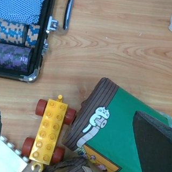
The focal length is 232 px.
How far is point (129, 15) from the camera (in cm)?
44.1
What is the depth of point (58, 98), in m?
0.37
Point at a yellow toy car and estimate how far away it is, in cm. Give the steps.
Position in the image: (50, 129)
Opposite edges: (38, 166), (62, 96)
Span in the image = √((62 − 38)² + (166 − 96)²) = 74 px
True span ≈ 11.3 cm
Depth = focal length × true span / span in the image = 232 × 11.3 / 74 = 35.4 cm
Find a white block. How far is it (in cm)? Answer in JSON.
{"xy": [9, 161], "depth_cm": 33.7}
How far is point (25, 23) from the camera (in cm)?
39.8
